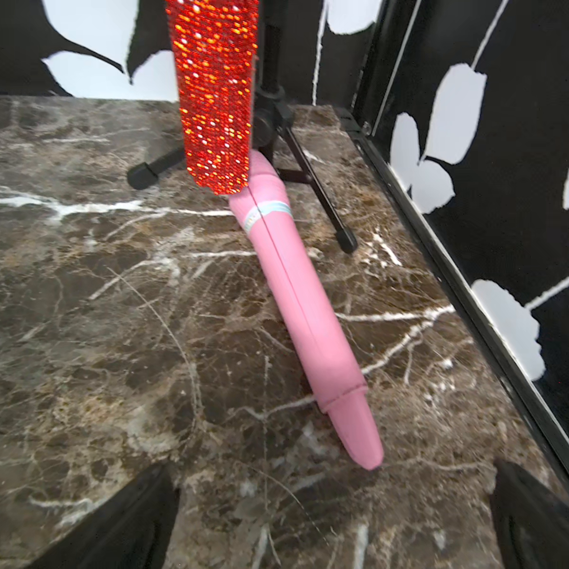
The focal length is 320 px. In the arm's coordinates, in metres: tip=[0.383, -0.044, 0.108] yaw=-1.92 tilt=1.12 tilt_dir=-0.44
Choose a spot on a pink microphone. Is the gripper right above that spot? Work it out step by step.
Pink microphone: at (259, 206)
Going straight down, the gripper lands at: (295, 508)
Gap right in the image ≈ -0.045 m
Gap up in the image ≈ 0.170 m
Image right, in the arm's axes = (cos(yaw), sin(yaw)) = (cos(-1.92), sin(-1.92)) = (-0.342, -0.940)
Image up, in the arm's axes = (-sin(yaw), cos(yaw)) = (0.940, -0.342)
Move = gap right * image right + gap up * image up = -0.045 * (-0.342, -0.940) + 0.170 * (0.940, -0.342) = (0.175, -0.016) m
Target = tip + move = (0.383, -0.044) + (0.175, -0.016) = (0.558, -0.060) m
Distance to move = sqrt(0.175^2 + (-0.016)^2) = 0.176 m
Lined up (within 0.02 m)? 0.176 >= 0.02, so no
